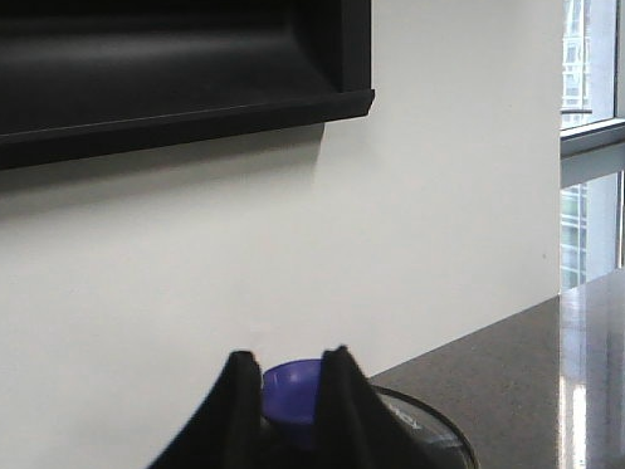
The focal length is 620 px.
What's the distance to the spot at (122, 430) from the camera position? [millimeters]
549 millimeters.

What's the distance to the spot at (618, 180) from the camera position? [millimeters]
1576 millimeters.

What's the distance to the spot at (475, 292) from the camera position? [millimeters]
783 millimeters.

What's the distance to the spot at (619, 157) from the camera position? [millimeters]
1494 millimeters.

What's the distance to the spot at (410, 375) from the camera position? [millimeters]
698 millimeters.

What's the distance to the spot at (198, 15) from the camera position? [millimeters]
500 millimeters.

